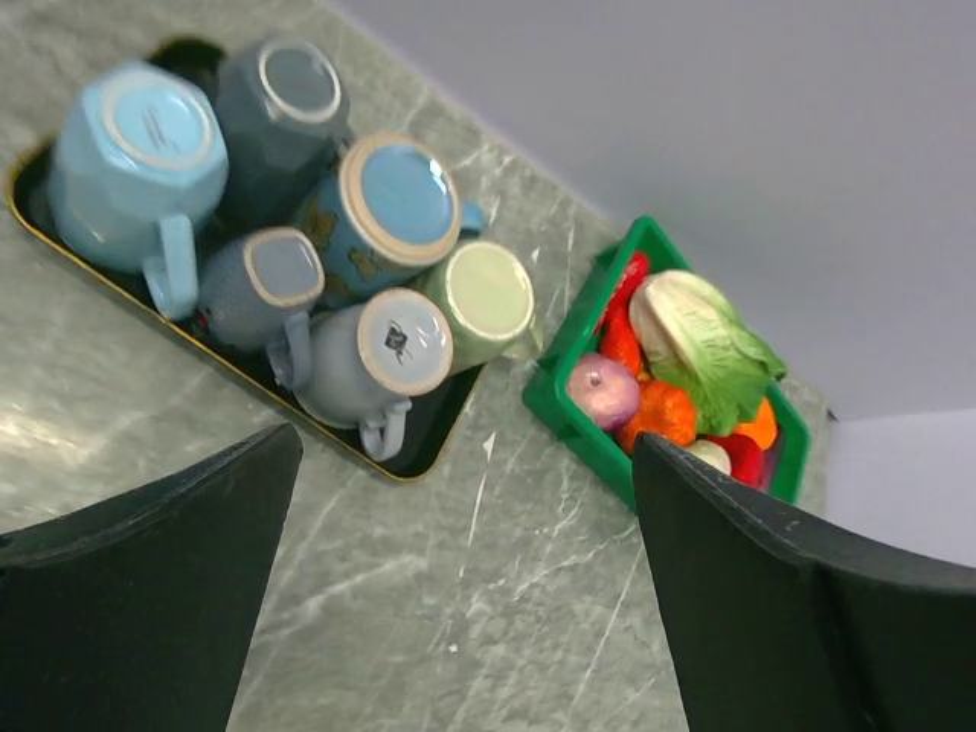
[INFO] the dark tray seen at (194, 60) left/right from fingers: left by 20.2 cm
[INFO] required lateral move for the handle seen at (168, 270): left
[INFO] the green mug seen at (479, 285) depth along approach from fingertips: 22.4 cm
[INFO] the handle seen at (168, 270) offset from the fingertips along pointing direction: 15.9 cm
